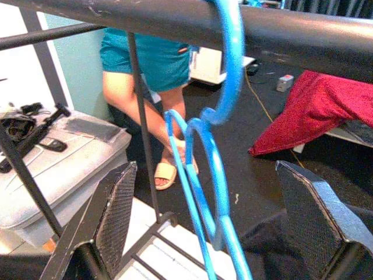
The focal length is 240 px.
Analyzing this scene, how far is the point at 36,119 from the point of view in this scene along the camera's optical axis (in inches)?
39.58

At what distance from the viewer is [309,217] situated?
8.1 centimetres

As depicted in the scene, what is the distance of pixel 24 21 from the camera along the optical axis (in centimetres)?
96.6

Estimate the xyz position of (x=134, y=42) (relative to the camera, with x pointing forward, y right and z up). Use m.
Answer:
(0.519, -0.115, 0.209)

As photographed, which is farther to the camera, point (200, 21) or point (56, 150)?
point (56, 150)

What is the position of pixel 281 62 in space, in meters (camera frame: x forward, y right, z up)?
(0.101, 0.041, 0.032)

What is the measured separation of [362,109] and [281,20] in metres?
1.084

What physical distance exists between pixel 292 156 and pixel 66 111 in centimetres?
119.5

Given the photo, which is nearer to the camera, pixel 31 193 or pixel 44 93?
pixel 31 193

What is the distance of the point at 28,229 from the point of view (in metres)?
0.743

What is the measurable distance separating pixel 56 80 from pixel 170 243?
0.953 metres

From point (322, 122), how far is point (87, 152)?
993 millimetres

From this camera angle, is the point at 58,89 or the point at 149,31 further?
the point at 58,89

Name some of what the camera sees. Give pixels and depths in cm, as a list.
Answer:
- dark metal rail (145, 20): 12.6 cm

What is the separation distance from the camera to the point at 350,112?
37.78 inches

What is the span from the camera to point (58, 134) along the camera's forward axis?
0.959 meters

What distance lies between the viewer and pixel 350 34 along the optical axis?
8.4cm

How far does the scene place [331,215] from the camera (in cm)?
7.1
